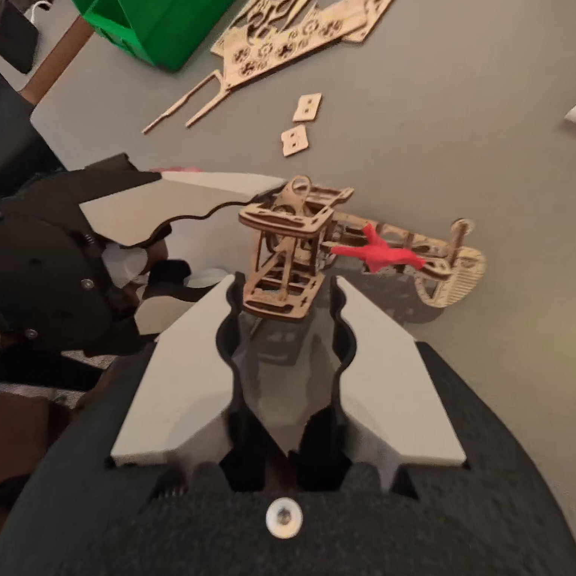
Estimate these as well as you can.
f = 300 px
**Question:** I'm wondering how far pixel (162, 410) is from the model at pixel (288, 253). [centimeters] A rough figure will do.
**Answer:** 10 cm

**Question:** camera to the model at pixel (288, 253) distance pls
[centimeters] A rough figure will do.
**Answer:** 16 cm

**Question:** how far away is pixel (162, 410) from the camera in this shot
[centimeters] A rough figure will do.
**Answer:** 7 cm

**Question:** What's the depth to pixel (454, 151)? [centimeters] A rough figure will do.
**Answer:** 25 cm

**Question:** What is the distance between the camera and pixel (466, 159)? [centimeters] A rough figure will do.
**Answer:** 24 cm

